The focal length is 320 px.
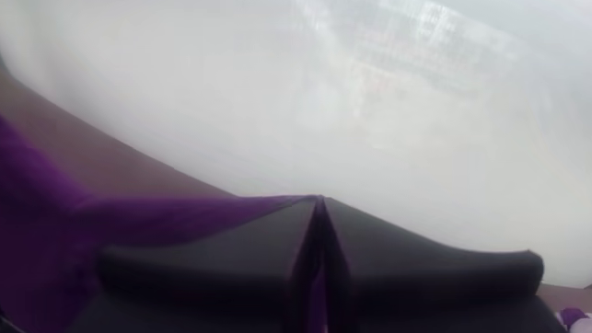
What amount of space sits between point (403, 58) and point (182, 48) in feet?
0.878

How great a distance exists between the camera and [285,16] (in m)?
0.324

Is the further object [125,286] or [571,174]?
[571,174]

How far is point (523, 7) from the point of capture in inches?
8.98

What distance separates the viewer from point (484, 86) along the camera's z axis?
0.955ft

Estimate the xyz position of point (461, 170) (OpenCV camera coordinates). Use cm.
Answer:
(18.0, 0.9, 31.3)

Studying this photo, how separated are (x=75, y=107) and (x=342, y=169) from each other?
33.1 cm

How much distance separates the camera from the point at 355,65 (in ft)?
1.075

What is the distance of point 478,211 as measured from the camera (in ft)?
0.957

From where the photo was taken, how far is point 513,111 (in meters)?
0.290

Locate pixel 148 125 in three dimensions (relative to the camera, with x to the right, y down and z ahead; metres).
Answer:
(-0.162, -0.040, 0.318)

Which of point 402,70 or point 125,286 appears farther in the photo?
point 402,70

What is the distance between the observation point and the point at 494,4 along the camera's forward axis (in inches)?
9.43

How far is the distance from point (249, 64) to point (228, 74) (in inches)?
1.10

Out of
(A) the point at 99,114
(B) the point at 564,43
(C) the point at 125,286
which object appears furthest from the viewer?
(A) the point at 99,114

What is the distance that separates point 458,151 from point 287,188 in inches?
7.63

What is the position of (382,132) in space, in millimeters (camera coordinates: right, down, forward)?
(94, -36, 334)

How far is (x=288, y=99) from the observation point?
345 millimetres

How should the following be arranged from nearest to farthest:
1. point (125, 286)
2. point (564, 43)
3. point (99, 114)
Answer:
point (125, 286), point (564, 43), point (99, 114)

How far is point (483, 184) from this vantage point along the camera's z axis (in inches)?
12.08

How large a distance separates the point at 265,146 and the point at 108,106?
201mm

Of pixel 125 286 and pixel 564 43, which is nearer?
pixel 125 286

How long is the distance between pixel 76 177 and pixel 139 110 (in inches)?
4.18
